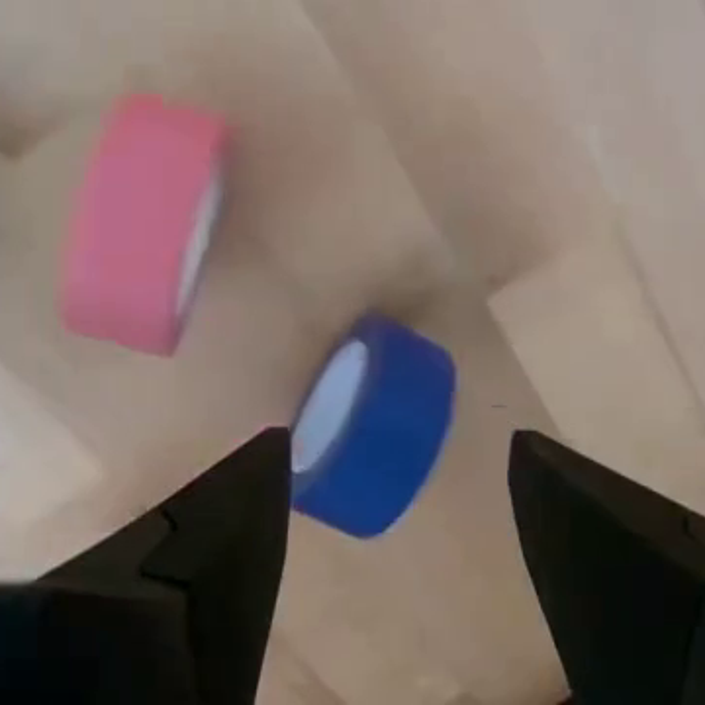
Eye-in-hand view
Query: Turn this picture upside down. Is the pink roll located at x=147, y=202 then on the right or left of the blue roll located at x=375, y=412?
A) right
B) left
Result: A
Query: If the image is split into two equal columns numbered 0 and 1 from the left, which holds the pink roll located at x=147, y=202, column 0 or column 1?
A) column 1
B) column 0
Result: B
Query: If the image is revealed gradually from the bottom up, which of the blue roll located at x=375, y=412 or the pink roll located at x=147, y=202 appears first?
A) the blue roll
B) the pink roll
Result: A
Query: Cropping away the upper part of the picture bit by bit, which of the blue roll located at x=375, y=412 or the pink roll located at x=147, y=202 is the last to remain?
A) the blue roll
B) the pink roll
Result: A
